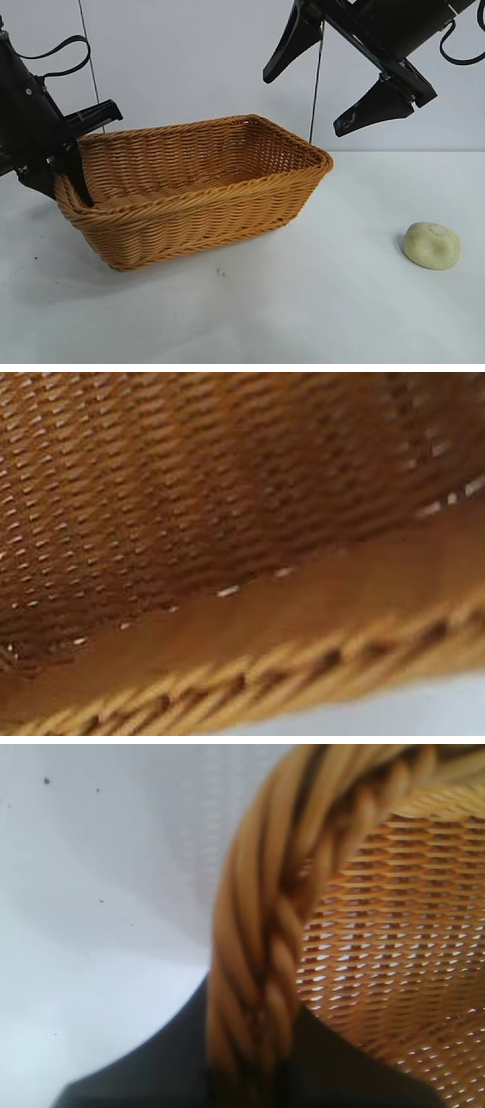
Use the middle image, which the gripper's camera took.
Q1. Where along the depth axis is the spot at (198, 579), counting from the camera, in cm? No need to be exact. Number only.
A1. 34

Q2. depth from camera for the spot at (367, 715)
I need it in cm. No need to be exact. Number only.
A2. 33

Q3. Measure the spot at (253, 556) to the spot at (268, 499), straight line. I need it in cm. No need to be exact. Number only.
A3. 2

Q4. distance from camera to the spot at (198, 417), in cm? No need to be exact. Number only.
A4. 33

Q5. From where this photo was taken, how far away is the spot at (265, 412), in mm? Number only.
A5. 319

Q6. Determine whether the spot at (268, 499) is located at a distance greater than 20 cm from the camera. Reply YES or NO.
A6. YES.

